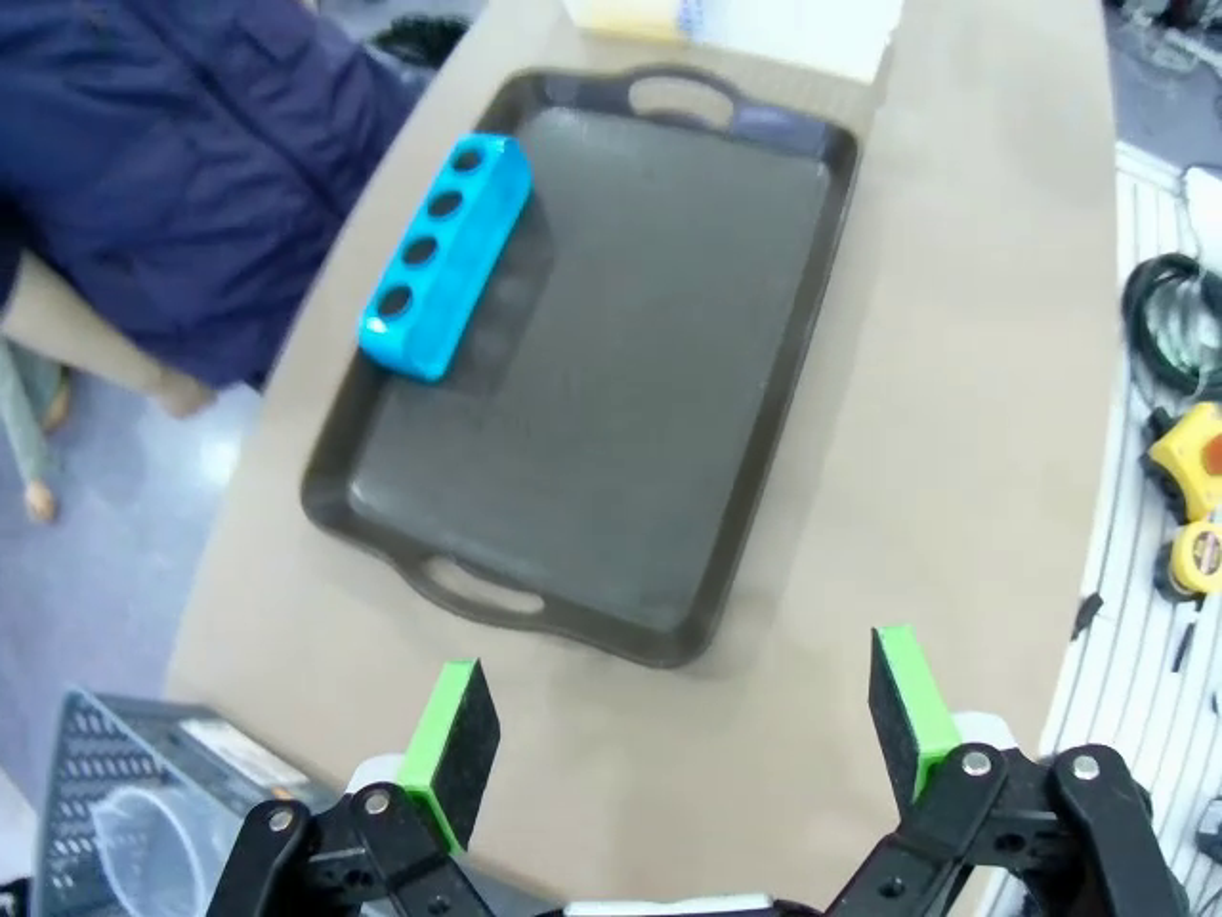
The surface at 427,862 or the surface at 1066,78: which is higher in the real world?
surface at 427,862
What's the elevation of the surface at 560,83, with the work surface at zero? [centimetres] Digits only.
2.0
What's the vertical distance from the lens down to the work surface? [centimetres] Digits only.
41.8
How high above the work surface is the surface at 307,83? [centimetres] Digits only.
5.0
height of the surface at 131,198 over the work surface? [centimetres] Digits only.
11.1
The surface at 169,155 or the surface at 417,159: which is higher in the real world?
surface at 169,155
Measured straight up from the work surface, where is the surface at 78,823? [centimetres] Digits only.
9.5
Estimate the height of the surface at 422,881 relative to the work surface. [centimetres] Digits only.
33.6
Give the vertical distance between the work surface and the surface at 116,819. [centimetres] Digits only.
11.8
